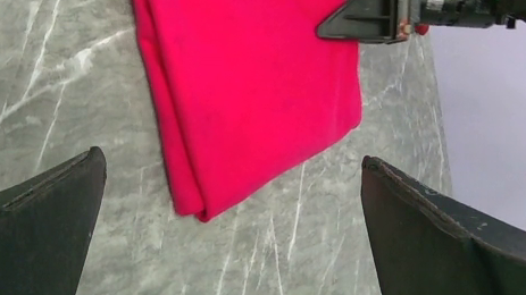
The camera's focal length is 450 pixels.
Where is the pink cloth seen at [255, 95] left-right relative to the gripper fingers, and how far? Reply in plain English.
Best guess: 8 millimetres right.

How far to go forward till I'm level with the pink cloth seen at [255, 95]? Reply in plain English.
Roughly 175 millimetres ahead of the tips.

